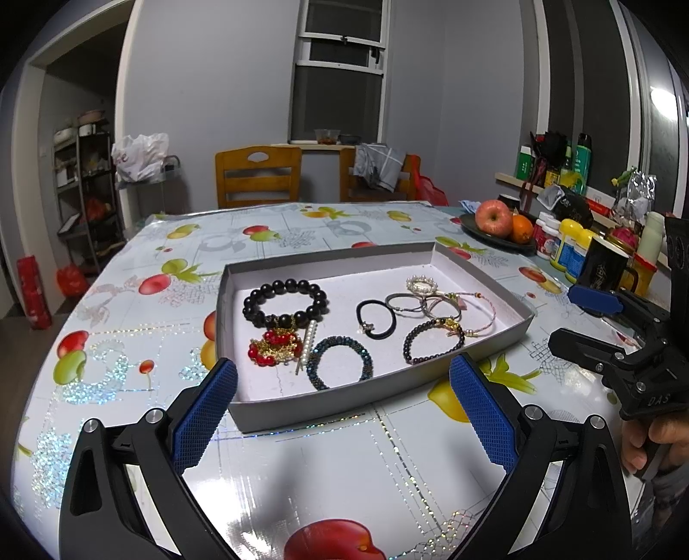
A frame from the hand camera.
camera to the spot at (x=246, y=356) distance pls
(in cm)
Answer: 21.1
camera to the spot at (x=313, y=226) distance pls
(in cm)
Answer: 51.2
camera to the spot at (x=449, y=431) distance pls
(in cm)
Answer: 15.9
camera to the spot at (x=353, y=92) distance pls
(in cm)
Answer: 120.3
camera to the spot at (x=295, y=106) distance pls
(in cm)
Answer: 116.4
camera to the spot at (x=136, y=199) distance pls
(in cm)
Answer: 103.9
